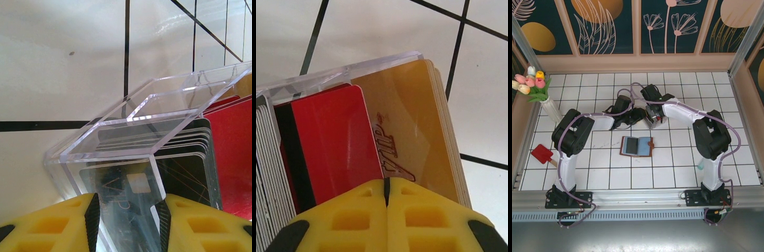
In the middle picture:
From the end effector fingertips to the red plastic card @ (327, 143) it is 0.030 m.
